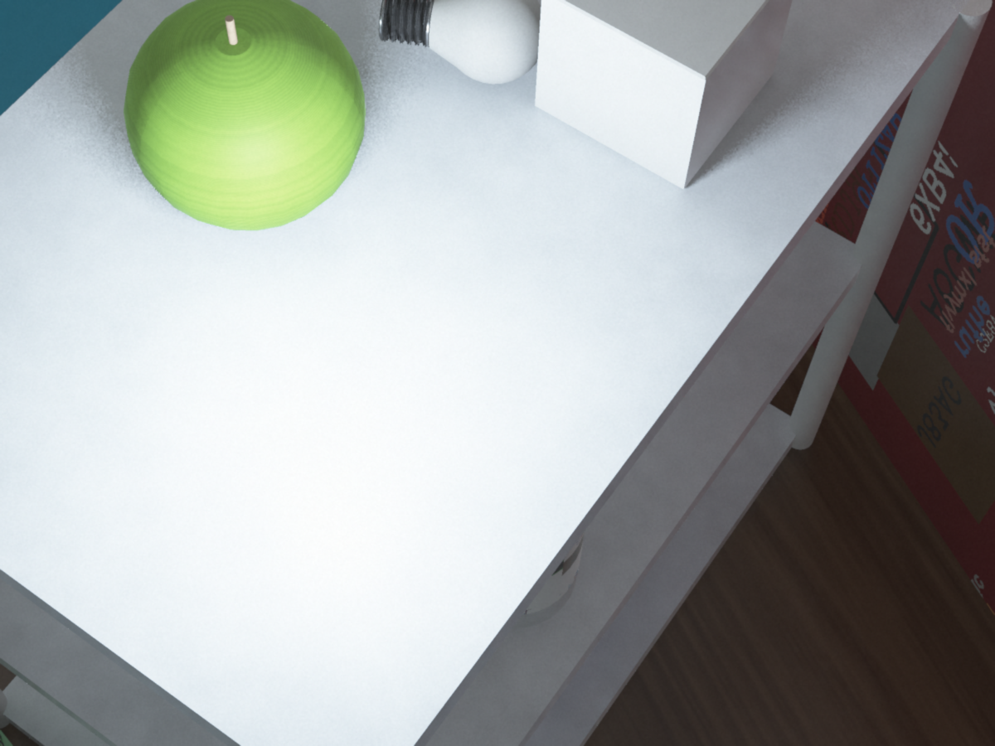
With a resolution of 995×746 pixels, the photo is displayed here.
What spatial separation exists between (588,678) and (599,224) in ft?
1.105

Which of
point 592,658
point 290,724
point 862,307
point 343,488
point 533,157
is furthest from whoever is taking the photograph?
point 592,658

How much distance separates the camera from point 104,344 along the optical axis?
53.7cm

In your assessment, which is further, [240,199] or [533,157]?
[533,157]

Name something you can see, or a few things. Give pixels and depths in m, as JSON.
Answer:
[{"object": "bulb", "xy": [469, 33], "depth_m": 0.561}]

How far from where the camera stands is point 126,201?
0.562 meters

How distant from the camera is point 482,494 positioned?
515 mm

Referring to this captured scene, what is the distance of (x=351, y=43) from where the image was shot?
59.4cm

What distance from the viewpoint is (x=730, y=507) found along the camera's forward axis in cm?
87.9

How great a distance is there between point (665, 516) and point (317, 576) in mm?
227

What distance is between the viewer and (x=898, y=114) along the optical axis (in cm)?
75.9

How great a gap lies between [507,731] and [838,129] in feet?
0.829

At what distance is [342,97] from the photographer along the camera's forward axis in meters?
0.519

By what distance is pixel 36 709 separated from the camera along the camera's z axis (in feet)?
2.699

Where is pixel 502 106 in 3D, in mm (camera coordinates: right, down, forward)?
(2, -90, 583)

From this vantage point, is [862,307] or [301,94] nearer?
[301,94]

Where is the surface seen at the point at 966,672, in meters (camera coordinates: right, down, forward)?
(0.231, 0.148, 0.855)

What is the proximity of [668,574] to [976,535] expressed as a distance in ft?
0.498
